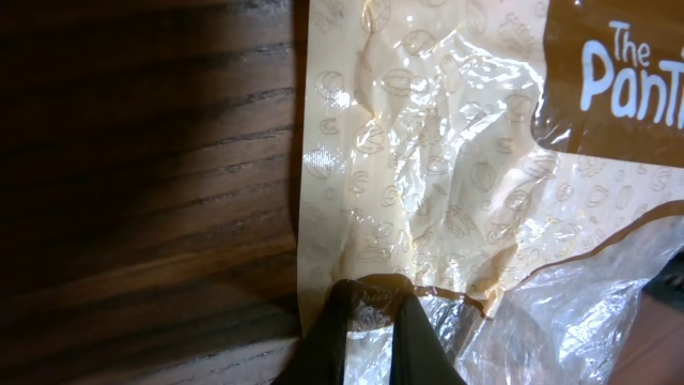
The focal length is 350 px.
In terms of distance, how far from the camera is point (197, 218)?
0.220ft

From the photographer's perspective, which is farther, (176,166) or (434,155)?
(434,155)

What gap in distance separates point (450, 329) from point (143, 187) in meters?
0.10

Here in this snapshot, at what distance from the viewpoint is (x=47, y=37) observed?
0.05 meters

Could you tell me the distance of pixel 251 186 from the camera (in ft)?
0.23

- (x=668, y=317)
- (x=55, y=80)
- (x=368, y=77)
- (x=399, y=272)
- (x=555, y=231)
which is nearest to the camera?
(x=55, y=80)

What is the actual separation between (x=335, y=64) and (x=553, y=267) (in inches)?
4.54

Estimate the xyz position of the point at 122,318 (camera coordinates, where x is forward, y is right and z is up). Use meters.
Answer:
(0.068, -0.044, -0.025)

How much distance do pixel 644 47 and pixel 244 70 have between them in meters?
0.12

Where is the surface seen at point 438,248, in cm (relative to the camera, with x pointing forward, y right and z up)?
(9.8, 2.7, -1.6)

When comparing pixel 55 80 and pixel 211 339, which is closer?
pixel 55 80

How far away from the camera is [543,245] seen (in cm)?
12.2

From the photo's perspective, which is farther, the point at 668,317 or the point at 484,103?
the point at 668,317

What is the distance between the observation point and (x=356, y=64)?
2.81 inches

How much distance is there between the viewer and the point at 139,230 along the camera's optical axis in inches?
2.49

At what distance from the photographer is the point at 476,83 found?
0.09 metres

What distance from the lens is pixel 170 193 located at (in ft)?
0.21

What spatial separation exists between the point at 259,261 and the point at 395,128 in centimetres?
4.3

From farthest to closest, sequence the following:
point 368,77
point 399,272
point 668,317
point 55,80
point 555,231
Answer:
1. point 668,317
2. point 555,231
3. point 399,272
4. point 368,77
5. point 55,80

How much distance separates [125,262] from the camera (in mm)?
64

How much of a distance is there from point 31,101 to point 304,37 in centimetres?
4.4

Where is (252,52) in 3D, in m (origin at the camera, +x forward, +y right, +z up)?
(0.060, -0.016, 0.024)
